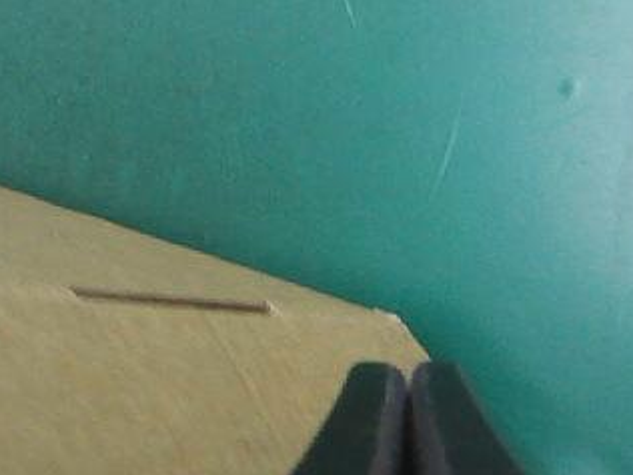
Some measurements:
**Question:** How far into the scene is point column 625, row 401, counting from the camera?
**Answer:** 0.261 metres

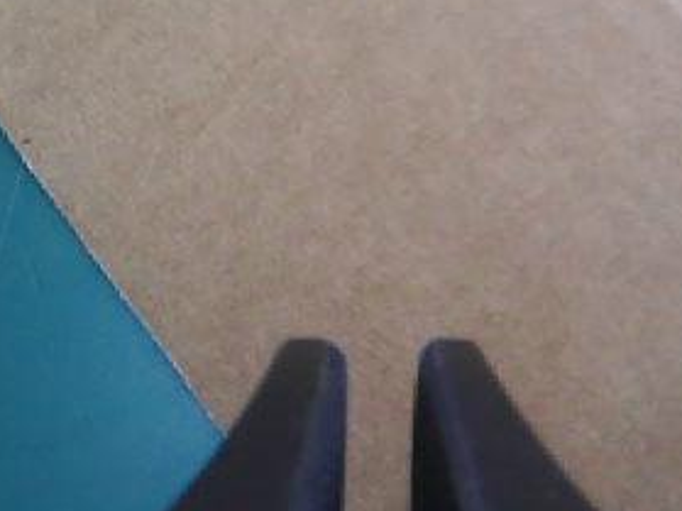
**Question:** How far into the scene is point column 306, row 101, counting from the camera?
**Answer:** 0.201 metres

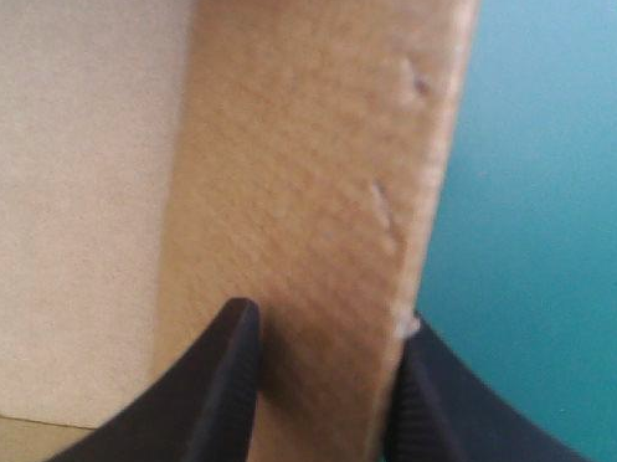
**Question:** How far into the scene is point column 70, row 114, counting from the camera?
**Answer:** 0.189 metres

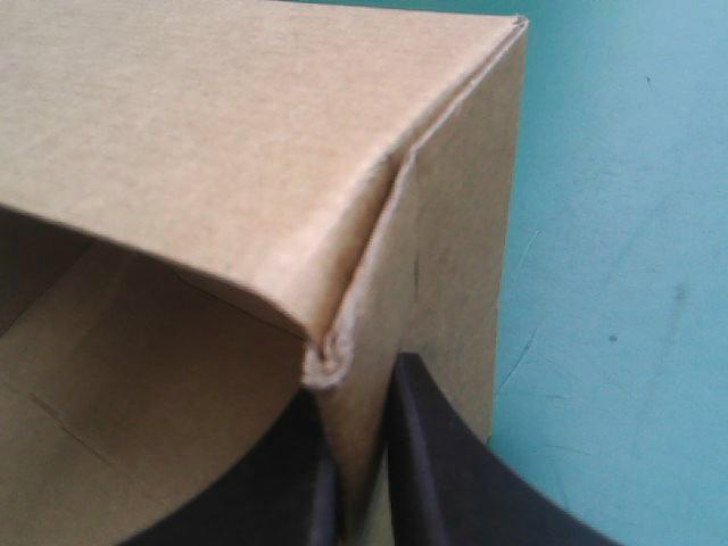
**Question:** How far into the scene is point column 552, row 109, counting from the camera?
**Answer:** 0.324 metres

